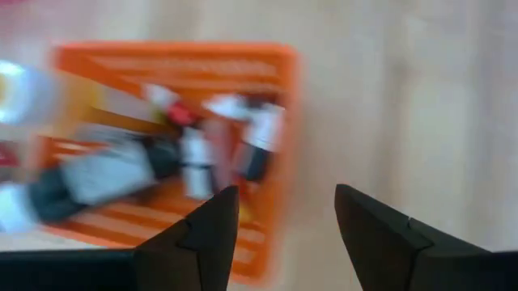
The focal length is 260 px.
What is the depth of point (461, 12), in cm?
15.4
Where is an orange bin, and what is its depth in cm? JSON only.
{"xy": [202, 69], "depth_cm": 14.9}
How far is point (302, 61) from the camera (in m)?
0.177
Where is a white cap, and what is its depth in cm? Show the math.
Location: (19, 217)
Edges: (19, 184), (19, 231)
Size in pixels = 231 - 184 = 47 px
Physical size ≈ 2.4 cm
Depth = focal length * physical size / size in pixels = 260 * 2.4 / 47 = 13.3 cm
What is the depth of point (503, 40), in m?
0.148
